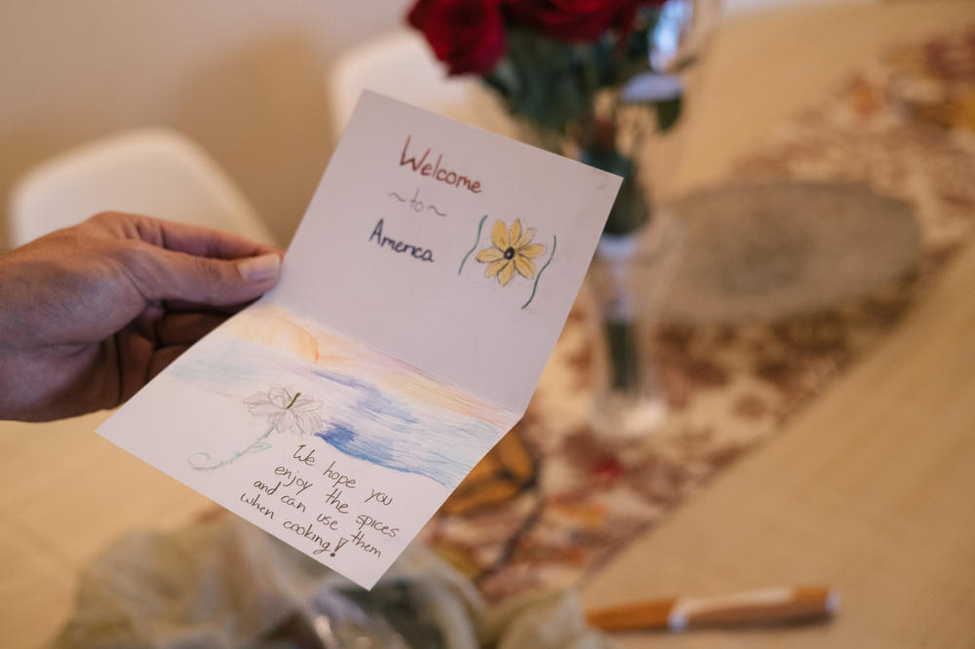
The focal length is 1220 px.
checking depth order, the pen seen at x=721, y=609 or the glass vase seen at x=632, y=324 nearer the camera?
the pen

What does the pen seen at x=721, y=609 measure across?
1.6cm

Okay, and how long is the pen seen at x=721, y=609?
14.7cm

